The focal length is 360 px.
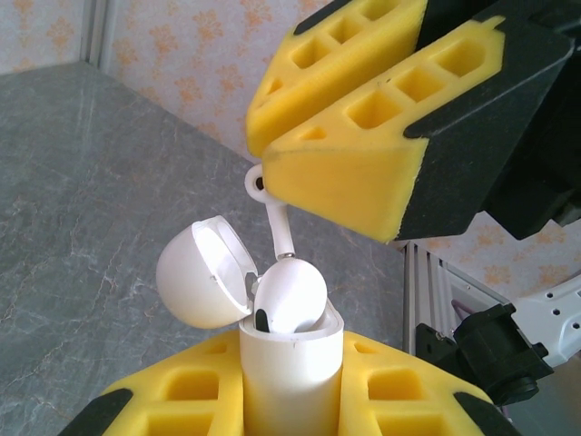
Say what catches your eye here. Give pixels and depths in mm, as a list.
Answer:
- single open white charging case (290, 372): 63 mm
- raised earbud (279, 222): 100 mm
- seated earbud (290, 295): 70 mm

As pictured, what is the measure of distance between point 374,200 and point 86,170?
474 millimetres

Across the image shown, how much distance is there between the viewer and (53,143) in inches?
18.59

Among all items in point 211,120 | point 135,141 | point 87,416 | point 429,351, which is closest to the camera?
point 87,416

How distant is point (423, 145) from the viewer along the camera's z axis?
2.97 inches

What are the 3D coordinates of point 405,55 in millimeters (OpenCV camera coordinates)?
(36, -50, 108)

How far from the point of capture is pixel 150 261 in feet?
1.342

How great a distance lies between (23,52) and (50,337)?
505 millimetres

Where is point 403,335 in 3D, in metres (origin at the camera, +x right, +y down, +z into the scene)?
(0.172, 0.171, 0.521)

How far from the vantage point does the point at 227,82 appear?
659mm

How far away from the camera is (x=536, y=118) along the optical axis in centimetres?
10.1

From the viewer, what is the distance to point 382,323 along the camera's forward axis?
509 mm

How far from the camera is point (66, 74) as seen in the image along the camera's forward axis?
0.600 m

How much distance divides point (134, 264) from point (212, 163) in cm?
25.7

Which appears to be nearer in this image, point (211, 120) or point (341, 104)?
point (341, 104)

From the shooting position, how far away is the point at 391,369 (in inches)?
2.72

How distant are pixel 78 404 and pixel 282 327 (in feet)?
0.977
